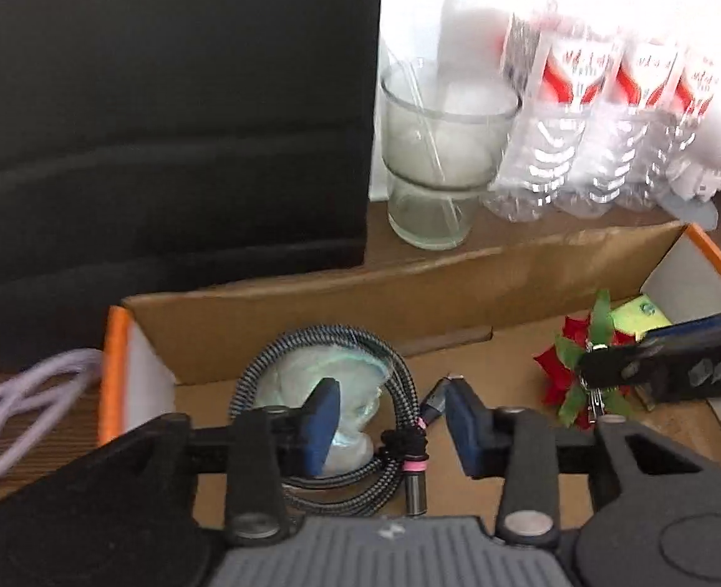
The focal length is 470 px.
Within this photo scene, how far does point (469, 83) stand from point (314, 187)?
15.0 centimetres

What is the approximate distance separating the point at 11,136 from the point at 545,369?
0.294m

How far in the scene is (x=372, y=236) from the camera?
12.84 inches

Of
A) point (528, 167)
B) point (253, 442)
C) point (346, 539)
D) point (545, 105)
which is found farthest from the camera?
point (528, 167)

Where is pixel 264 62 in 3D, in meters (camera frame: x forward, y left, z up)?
(0.156, 0.037, 0.086)

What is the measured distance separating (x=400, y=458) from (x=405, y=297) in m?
0.077

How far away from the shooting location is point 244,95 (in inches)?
6.51

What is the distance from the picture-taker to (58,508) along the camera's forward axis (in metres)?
0.058

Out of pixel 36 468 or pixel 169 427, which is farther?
pixel 36 468

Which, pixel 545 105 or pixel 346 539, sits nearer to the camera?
pixel 346 539

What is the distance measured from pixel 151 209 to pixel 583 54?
260 mm

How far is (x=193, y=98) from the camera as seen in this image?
16.3cm

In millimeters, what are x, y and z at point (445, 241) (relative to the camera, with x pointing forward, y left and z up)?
(318, -59, 36)

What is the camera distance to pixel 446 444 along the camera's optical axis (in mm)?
226

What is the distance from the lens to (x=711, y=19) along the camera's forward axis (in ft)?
0.763

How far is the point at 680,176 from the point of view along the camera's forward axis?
351 millimetres

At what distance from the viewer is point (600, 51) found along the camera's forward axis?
23.8 cm

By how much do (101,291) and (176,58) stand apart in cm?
13.2

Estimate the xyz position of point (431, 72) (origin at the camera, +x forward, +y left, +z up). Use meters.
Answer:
(0.284, -0.046, 0.147)

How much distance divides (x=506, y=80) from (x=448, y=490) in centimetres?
24.9

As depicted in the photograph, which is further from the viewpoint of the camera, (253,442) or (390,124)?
(390,124)

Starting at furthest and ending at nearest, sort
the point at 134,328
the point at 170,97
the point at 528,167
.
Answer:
the point at 528,167
the point at 134,328
the point at 170,97

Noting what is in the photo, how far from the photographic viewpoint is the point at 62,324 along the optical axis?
0.228 meters
